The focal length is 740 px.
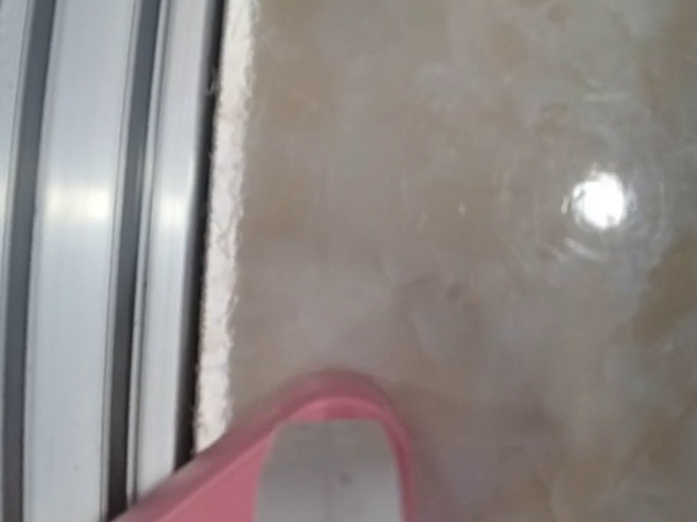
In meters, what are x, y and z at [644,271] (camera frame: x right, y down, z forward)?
(0.067, 0.002, 0.162)

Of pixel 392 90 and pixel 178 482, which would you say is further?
pixel 392 90

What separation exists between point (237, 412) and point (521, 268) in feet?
0.24

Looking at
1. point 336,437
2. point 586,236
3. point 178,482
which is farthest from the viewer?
point 586,236

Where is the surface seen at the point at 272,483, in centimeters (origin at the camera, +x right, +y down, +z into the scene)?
(-0.8, 2.5, 8.0)

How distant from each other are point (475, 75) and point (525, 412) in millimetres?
77

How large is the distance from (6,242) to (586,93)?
14.4cm

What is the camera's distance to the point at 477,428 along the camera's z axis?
0.540 feet

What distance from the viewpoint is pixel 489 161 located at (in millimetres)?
165

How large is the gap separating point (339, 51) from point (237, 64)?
0.02 meters

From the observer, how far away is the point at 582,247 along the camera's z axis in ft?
0.54

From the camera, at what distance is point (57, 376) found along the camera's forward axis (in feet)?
0.56

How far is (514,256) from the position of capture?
0.540ft

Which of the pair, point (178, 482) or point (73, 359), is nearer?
point (178, 482)

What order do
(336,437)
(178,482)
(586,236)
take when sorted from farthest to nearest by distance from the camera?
(586,236) > (178,482) > (336,437)

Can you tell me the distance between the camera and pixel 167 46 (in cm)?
17.1

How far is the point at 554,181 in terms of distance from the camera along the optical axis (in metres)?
0.16

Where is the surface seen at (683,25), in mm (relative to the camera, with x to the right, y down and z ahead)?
(79, -55, 162)

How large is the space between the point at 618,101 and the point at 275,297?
0.297 ft

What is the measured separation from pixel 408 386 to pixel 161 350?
5.9 centimetres

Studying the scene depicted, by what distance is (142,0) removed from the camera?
0.17m

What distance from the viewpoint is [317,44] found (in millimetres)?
169

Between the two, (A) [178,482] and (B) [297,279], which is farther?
(B) [297,279]
